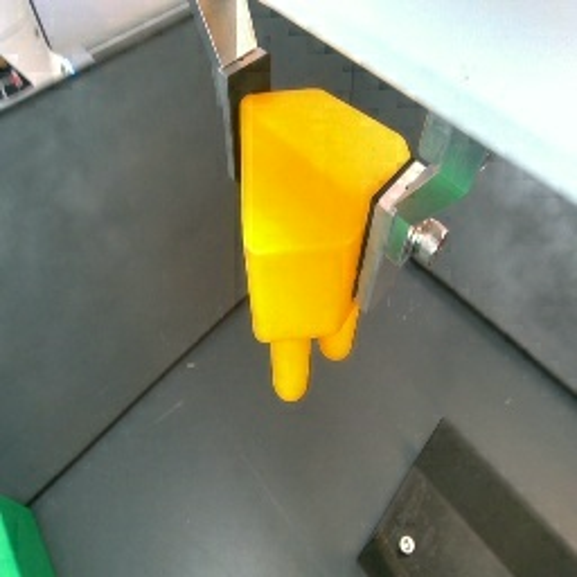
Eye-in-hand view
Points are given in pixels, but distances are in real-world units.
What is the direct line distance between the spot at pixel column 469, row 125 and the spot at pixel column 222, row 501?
293 mm
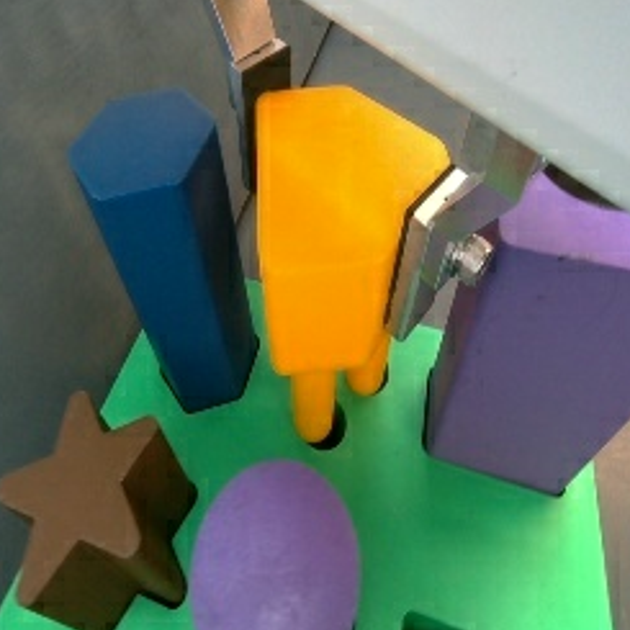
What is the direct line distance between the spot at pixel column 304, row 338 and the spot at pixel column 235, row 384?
77 mm
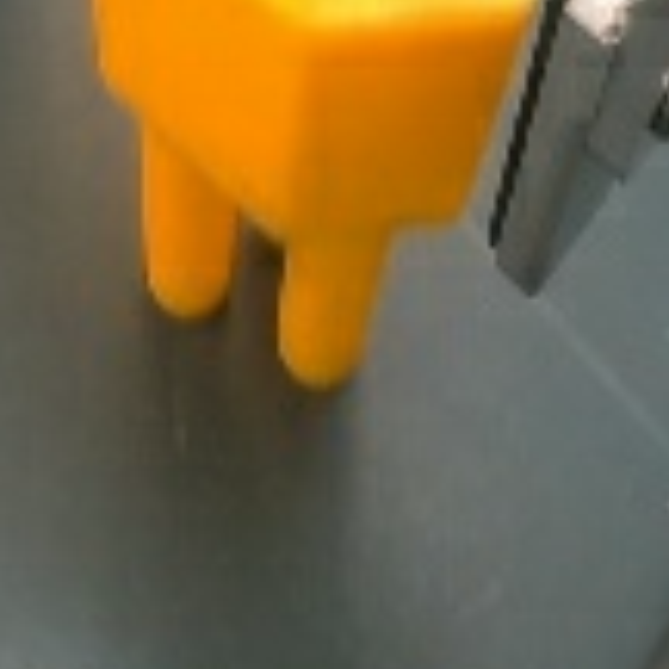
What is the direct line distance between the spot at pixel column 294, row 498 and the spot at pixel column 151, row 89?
81 mm
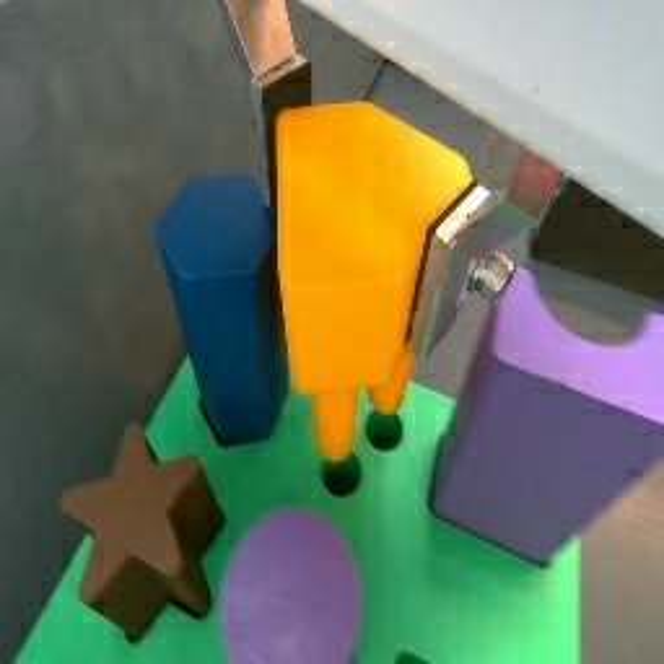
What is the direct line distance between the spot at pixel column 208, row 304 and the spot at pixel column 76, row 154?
164 mm
